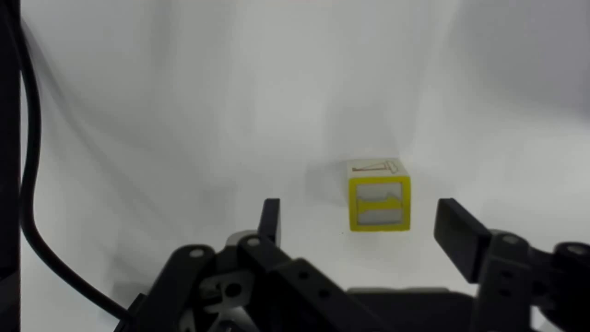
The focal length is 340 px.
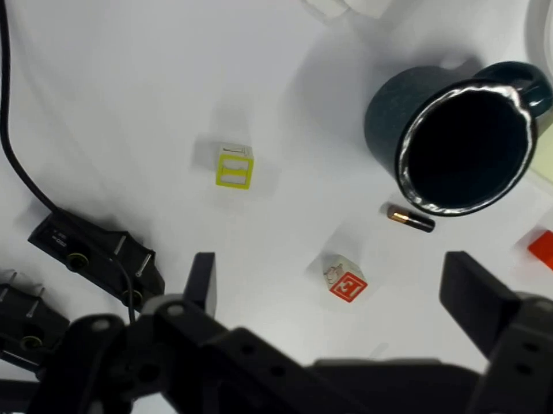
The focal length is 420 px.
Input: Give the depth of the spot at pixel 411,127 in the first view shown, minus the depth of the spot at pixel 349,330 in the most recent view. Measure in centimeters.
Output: -31.7 cm.
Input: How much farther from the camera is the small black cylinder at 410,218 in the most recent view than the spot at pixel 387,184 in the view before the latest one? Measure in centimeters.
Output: 25.9 cm.
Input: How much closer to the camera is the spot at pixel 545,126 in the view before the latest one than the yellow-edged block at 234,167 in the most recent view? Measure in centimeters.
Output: 19.6 cm.
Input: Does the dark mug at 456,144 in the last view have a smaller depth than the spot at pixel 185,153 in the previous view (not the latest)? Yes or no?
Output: No.
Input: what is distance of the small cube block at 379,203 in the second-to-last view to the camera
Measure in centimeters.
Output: 16.7 cm.
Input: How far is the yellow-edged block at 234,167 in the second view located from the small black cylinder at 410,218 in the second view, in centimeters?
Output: 18.2 cm.
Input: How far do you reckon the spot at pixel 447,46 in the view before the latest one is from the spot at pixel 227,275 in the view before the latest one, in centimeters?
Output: 15.0 cm.
